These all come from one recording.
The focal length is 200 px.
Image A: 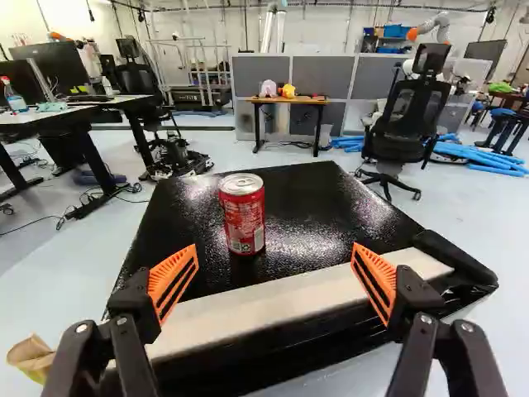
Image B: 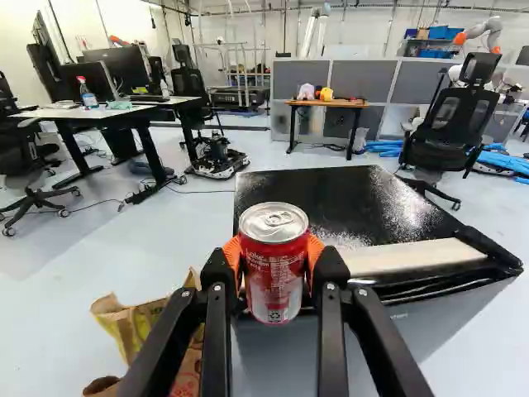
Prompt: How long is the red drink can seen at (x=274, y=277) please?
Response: ~11.5 centimeters

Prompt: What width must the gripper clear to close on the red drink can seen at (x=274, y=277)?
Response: ~4.6 centimeters

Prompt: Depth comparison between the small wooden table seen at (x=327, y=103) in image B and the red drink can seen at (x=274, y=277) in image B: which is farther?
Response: the small wooden table

